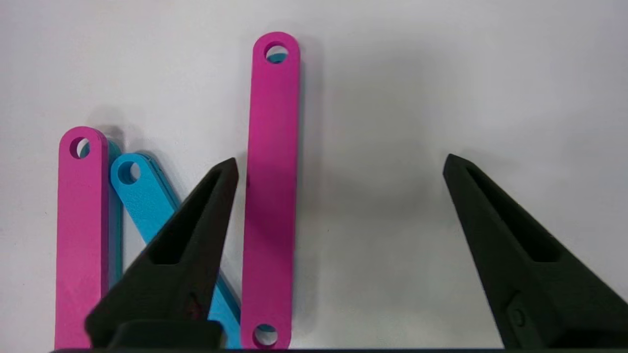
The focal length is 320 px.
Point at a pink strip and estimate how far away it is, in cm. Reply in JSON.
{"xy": [273, 124], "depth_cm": 13.1}
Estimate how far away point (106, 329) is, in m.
0.063
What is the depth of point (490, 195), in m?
0.103
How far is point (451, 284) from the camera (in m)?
0.131
